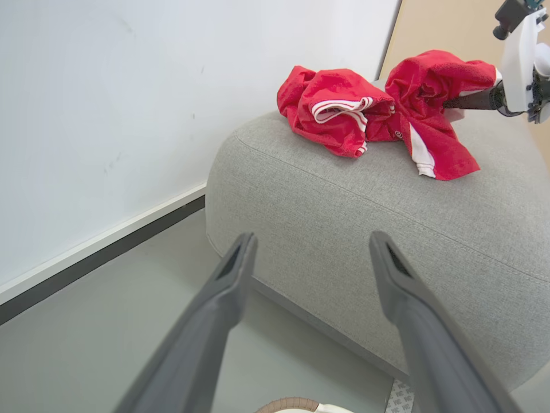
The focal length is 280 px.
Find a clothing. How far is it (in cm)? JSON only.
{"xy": [431, 76], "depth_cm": 36.4}
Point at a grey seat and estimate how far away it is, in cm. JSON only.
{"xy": [477, 227], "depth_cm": 32.7}
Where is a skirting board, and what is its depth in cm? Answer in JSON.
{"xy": [54, 265], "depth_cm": 47.0}
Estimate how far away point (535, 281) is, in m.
0.301
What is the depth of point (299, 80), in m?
0.416
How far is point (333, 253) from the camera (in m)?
0.371
